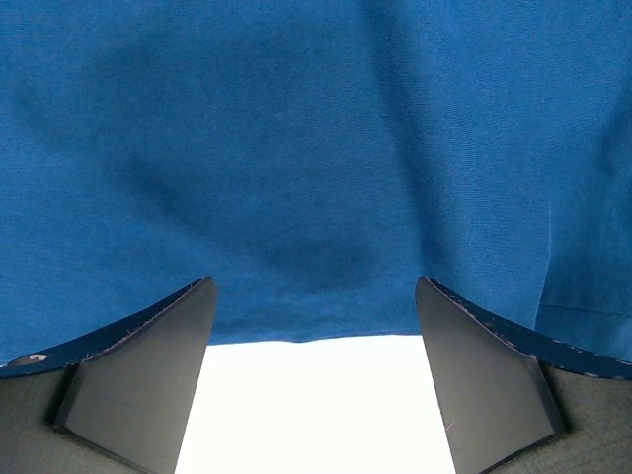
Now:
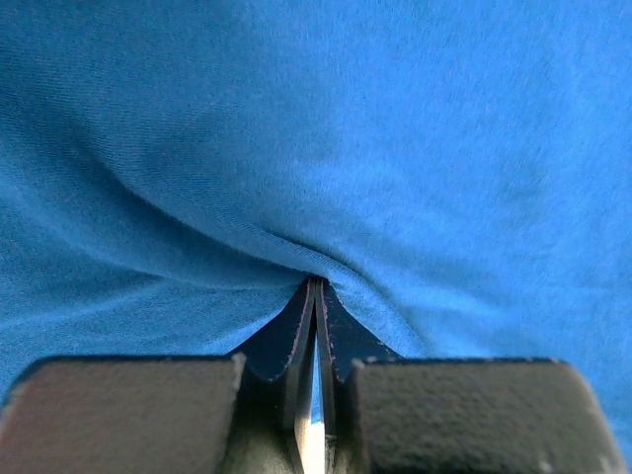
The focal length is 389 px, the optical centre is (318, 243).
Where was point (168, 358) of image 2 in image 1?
on the gripper
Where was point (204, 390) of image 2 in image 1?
on the gripper
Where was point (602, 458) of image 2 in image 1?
on the gripper
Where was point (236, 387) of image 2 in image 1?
on the gripper
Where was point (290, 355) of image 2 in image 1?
on the gripper
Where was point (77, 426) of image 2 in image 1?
on the gripper
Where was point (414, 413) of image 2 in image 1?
on the gripper
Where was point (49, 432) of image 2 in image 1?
on the gripper
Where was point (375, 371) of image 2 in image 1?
on the gripper
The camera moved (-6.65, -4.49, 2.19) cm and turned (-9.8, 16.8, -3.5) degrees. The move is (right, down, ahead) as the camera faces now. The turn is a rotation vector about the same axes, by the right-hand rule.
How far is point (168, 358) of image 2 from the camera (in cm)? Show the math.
In image 1: it moves with the camera, so can't triangulate
Estimated depth ≈ 3.4 cm
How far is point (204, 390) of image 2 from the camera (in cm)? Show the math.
In image 1: it moves with the camera, so can't triangulate
Estimated depth ≈ 3.1 cm
